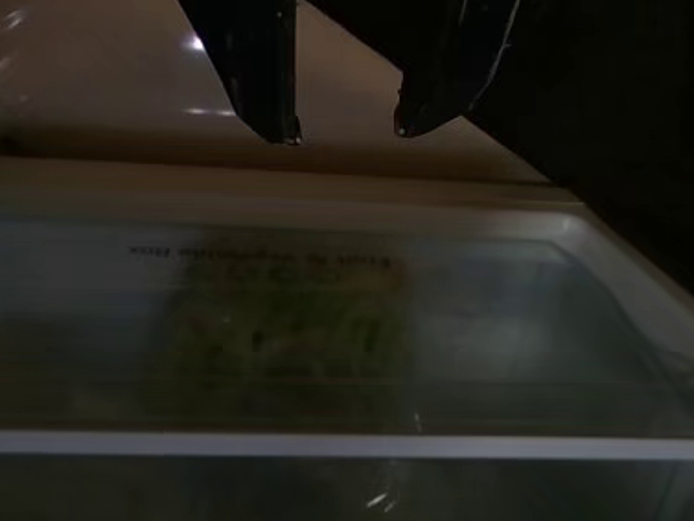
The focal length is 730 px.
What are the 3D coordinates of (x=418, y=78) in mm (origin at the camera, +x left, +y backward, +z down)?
(-9, -92, -23)

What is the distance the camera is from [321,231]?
0.510 metres

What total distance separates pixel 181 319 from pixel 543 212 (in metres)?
0.280

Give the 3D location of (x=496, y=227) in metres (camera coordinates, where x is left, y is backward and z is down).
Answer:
(-0.109, -0.550, -0.024)

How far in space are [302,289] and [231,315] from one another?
0.052 meters

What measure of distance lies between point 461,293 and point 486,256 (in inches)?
2.02

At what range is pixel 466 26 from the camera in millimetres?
80

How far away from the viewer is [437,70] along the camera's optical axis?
8.7 centimetres

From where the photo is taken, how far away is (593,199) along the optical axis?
0.580 metres

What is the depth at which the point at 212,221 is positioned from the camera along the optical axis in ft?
1.609

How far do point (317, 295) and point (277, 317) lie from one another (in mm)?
34

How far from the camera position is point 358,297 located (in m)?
0.483

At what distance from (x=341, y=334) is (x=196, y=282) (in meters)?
0.102

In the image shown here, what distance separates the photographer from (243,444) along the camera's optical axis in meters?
0.316

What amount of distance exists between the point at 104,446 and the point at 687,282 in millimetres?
366

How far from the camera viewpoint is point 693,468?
40.4 cm

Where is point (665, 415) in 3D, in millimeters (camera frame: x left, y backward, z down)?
(-161, -389, 79)

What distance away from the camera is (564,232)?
0.561 m
